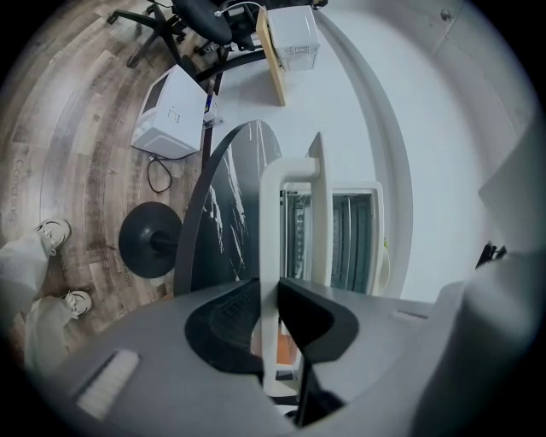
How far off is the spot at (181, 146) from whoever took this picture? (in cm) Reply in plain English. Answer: About 56.1 centimetres from the camera.
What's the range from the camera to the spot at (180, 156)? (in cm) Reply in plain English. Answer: Depth: 69.2 centimetres.
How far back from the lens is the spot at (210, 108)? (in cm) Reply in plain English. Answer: About 86.6 centimetres from the camera.
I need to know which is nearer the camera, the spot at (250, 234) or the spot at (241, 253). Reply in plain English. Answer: It looks like the spot at (241, 253) is nearer.
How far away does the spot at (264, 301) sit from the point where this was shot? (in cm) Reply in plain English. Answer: 9.9 centimetres from the camera.
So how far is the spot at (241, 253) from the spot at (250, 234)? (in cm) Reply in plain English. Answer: 3.3 centimetres or so.
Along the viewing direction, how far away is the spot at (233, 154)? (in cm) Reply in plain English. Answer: I'd estimate 11.7 centimetres.
